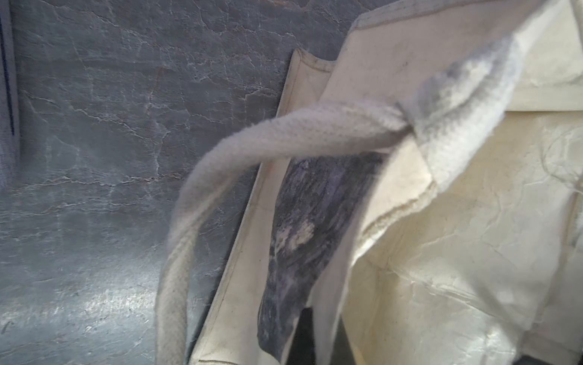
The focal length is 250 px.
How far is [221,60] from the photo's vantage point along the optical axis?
0.843 feet

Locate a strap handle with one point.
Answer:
(223, 153)

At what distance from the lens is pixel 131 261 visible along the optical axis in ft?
0.809

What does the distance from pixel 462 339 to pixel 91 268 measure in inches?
12.58

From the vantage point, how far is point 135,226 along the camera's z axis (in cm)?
24.4

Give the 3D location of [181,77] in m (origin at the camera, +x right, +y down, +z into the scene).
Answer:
(-0.100, -0.091, 0.243)

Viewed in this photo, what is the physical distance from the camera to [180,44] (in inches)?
9.38

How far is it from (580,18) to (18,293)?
0.377 meters

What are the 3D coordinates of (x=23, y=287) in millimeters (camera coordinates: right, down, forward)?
(-203, 75, 214)

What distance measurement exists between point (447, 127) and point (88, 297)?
0.966ft

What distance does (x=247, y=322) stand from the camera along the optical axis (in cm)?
30.4

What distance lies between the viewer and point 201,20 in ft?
0.798

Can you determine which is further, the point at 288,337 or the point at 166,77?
the point at 166,77

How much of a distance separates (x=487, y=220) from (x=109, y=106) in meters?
0.334

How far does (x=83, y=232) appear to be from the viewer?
0.226 metres

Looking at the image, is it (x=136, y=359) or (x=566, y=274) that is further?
(x=136, y=359)

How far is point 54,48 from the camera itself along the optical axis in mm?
200

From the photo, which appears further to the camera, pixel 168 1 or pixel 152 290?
pixel 152 290
